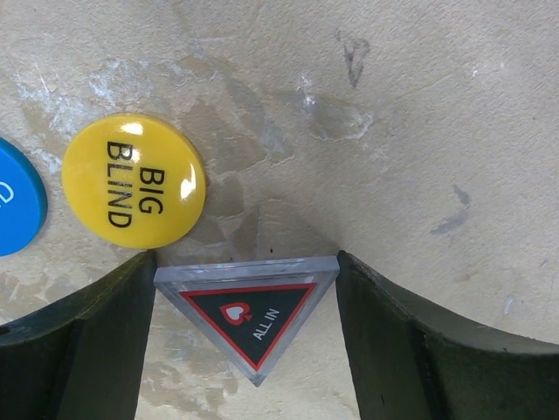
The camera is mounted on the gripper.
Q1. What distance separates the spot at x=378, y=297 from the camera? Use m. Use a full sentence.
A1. The z-distance from the camera to the spot at x=378, y=297 is 0.102 m.

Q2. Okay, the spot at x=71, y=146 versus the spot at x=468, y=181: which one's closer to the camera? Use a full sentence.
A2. The nearer to the camera, of the spot at x=71, y=146 and the spot at x=468, y=181, is the spot at x=71, y=146.

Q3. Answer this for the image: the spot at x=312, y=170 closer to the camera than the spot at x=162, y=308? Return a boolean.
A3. True

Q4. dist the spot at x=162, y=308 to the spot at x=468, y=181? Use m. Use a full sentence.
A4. The 3D distance between the spot at x=162, y=308 and the spot at x=468, y=181 comes to 0.130 m.

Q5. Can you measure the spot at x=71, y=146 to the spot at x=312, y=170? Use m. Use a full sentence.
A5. The estimated distance from the spot at x=312, y=170 to the spot at x=71, y=146 is 0.082 m.

